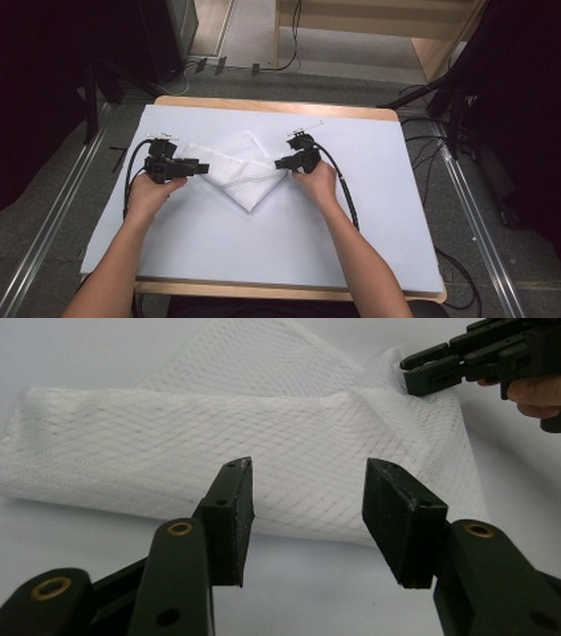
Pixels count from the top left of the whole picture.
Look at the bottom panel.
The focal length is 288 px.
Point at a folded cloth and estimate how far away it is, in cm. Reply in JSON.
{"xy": [199, 450], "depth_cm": 16.2}
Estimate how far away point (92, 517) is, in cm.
13.2
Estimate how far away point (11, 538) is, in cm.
11.8
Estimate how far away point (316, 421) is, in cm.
20.3
